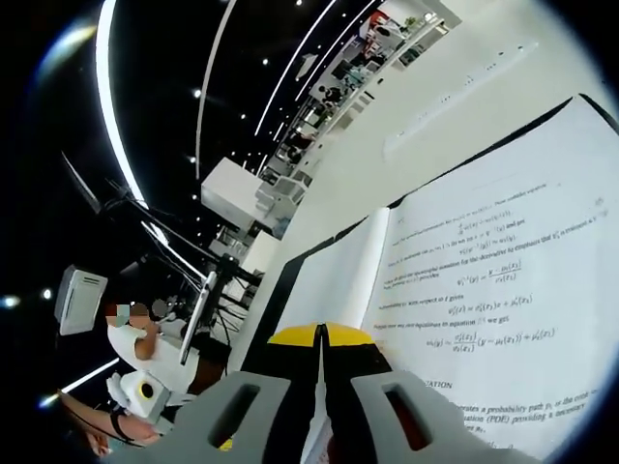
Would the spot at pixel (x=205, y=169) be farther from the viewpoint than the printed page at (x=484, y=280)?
Yes

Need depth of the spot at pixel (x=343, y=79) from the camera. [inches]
I'd estimate 161.4 inches.

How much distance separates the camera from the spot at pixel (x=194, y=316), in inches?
Around 15.8 inches.

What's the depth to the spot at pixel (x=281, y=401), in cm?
Its depth is about 4.6 centimetres.

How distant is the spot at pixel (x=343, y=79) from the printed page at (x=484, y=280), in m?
roughly 5.768 metres

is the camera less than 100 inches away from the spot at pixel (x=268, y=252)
Yes

